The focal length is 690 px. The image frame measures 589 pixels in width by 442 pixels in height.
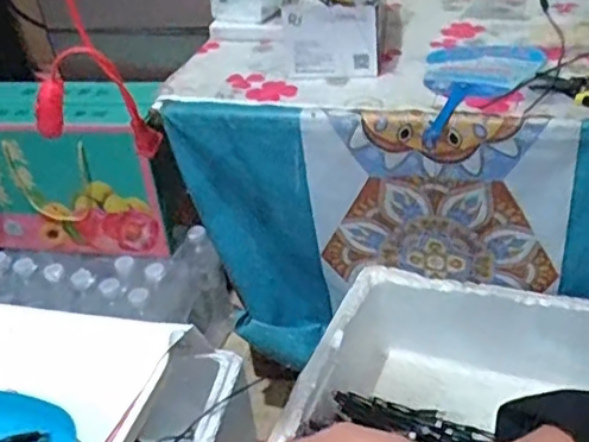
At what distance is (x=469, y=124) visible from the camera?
77.0 cm

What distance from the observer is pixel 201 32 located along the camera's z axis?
43.04 inches

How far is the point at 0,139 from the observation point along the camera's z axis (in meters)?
1.047

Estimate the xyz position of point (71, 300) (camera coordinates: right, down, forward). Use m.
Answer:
(-0.350, 0.124, 1.109)

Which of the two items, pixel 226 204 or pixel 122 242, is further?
pixel 122 242

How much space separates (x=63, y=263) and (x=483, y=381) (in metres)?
0.678

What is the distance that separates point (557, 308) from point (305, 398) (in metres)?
0.332

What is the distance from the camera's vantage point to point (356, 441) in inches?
8.06

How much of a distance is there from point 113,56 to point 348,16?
1.557ft

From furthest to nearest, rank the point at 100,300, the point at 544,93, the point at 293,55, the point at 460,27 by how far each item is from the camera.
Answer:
1. the point at 100,300
2. the point at 460,27
3. the point at 293,55
4. the point at 544,93

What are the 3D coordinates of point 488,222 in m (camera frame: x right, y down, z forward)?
(0.241, 0.002, 0.853)

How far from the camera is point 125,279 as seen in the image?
43.22 inches

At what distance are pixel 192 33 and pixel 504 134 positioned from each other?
552 mm

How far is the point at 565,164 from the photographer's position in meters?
0.771

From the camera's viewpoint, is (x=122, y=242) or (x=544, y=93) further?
(x=122, y=242)

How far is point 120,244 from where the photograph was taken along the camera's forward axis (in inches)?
44.00

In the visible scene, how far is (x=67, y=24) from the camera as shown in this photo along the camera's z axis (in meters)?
1.162

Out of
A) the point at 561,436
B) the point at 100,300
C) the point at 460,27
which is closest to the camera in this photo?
the point at 561,436

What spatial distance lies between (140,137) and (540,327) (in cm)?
54.7

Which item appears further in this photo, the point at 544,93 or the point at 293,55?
the point at 293,55

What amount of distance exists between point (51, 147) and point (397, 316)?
558mm

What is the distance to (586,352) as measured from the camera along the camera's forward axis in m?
0.855

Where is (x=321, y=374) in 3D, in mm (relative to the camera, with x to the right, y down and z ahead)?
(31, 176, 794)
